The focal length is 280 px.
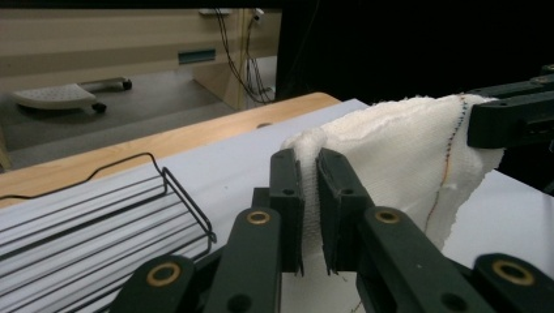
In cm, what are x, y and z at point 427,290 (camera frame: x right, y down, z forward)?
(2.5, 2.2, 4.7)

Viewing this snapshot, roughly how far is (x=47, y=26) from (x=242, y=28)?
85.1 centimetres

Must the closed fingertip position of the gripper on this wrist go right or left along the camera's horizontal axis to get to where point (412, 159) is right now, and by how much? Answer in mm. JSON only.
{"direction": "right", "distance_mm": 46}

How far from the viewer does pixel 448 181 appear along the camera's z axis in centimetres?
13.8

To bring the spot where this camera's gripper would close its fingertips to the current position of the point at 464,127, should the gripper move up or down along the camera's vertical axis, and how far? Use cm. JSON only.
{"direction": "up", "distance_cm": 2.1}

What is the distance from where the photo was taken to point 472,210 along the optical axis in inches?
16.01

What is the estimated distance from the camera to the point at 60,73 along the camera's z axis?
113.8 centimetres

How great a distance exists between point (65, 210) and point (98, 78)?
114.3cm

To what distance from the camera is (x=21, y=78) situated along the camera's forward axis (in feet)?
3.50

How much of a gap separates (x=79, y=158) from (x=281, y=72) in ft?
4.10

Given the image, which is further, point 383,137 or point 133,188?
point 133,188

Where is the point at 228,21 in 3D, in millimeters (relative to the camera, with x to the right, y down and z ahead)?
(-257, -704, 1466)

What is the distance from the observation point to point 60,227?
0.30 metres

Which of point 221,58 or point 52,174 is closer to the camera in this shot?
point 52,174

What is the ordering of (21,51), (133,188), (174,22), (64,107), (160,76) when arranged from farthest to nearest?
1. (160,76)
2. (64,107)
3. (174,22)
4. (21,51)
5. (133,188)

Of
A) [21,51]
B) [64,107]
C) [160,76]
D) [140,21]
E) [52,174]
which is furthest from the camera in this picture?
[160,76]

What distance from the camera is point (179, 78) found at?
210.5 centimetres

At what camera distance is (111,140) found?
141.5cm

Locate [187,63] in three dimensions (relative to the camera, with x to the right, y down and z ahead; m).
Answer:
(-0.467, -0.487, 1.467)

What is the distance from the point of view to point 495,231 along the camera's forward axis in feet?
1.24

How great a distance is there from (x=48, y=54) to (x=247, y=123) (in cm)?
102.7

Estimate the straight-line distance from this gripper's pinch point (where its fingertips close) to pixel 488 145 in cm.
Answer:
9.4

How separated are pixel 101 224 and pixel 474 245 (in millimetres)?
445

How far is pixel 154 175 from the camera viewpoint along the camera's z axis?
384 millimetres

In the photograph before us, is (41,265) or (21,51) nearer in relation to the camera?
(41,265)

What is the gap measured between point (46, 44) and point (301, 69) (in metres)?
1.10

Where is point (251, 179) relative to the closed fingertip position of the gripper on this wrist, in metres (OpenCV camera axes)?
(-0.046, 0.024, 0.289)
